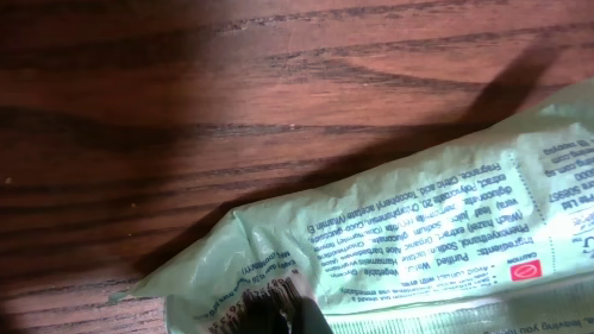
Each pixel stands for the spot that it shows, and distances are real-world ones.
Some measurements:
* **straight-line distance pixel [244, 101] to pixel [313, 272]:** 4.1 cm
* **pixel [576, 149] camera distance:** 8.4 cm
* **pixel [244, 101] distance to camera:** 8.2 cm
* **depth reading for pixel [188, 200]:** 8.5 cm
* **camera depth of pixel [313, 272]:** 8.8 cm
